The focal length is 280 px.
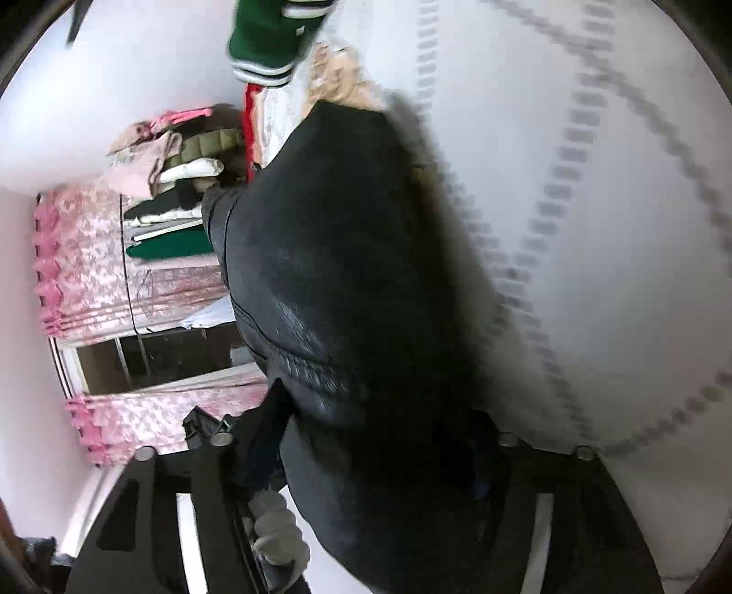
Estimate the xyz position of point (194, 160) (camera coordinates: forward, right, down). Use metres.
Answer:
(1.133, -0.852, -0.781)

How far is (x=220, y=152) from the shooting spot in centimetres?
120.3

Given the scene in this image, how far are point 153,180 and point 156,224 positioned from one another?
27.4 cm

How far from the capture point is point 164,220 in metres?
1.249

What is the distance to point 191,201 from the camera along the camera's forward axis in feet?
4.020

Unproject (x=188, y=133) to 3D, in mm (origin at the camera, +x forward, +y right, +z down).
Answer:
(1270, -1064, -1117)

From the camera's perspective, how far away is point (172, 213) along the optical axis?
1224 mm

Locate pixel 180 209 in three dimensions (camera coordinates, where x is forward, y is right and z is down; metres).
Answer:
(1.219, -0.945, -0.540)

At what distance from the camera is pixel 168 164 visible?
111.8 centimetres

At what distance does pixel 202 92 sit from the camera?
0.937m

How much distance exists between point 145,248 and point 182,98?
950mm

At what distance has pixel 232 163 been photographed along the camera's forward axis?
1.283 m

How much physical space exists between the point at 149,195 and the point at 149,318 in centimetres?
116.9

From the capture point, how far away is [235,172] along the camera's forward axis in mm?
1355

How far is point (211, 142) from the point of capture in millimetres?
1163
